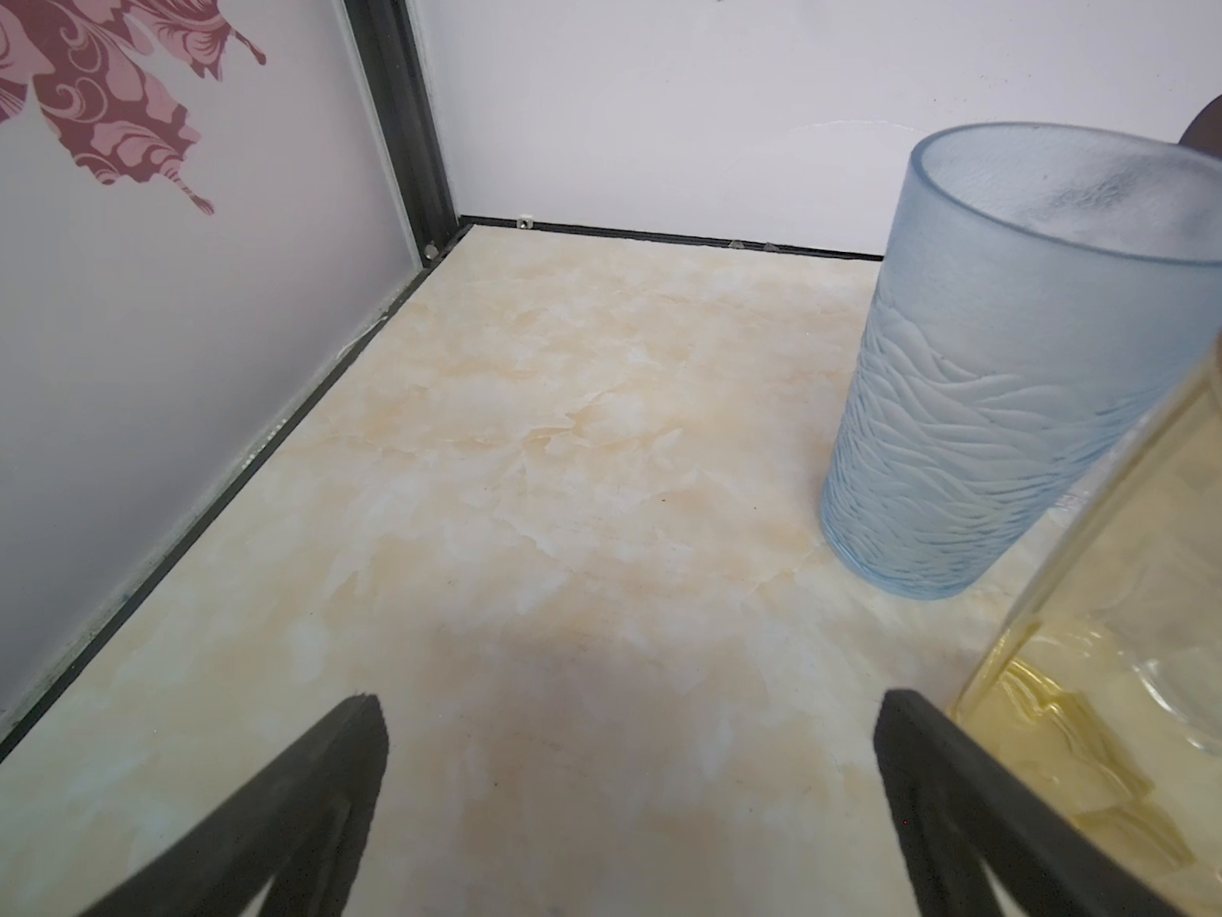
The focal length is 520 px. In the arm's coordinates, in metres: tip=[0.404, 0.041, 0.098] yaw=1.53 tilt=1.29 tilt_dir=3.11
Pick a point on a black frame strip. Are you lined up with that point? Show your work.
Black frame strip: pixel (396, 85)
Where the gripper would land if it went straight down: (627, 846)
Error right in the image ≈ -0.165 m
Error up in the image ≈ 0.411 m
Image right, in the arm's axes = (cos(yaw), sin(yaw)) = (cos(1.53), sin(1.53)) = (0.041, 0.999)
Image up, in the arm's axes = (-sin(yaw), cos(yaw)) = (-0.999, 0.041)
Move = error right × image right + error up × image up = -0.165 × (0.041, 0.999) + 0.411 × (-0.999, 0.041) = (-0.417, -0.148) m
Goal = tip + move = (0.404, 0.041) + (-0.417, -0.148) = (-0.013, -0.107) m
Length of the move = √((-0.417)² + (-0.148)²) = 0.442 m
Lined up (within 0.02 m)? 0.442 ≥ 0.02, so no
